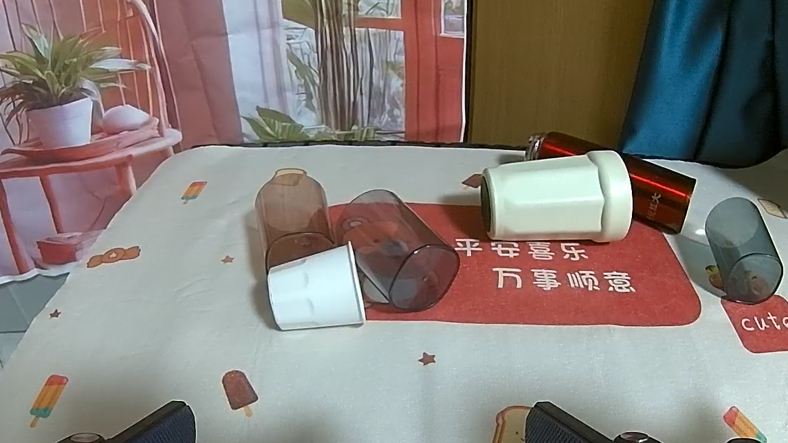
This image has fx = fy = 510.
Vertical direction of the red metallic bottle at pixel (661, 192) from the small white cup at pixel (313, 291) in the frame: up
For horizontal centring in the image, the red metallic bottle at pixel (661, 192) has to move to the left.
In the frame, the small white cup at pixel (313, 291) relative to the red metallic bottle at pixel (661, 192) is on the left.
